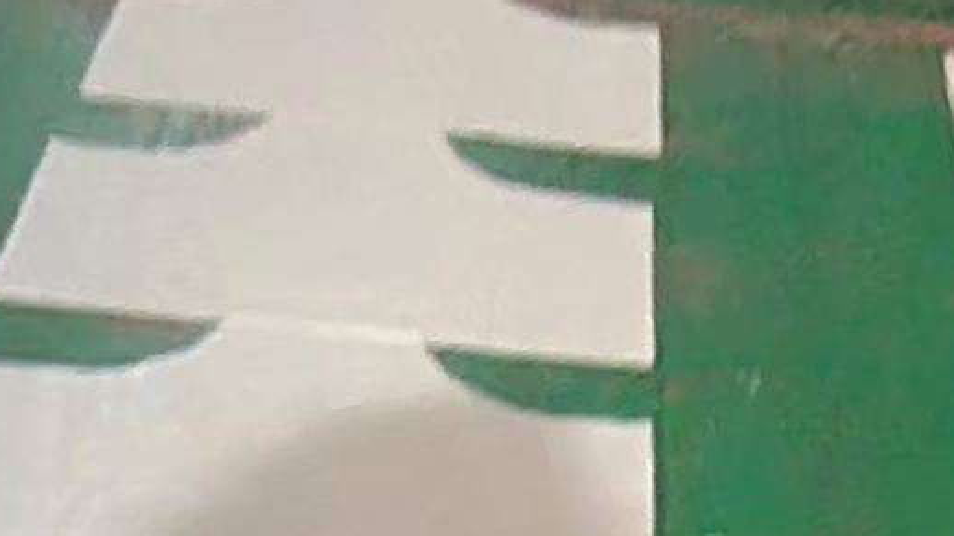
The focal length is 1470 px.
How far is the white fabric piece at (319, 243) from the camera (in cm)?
77.1
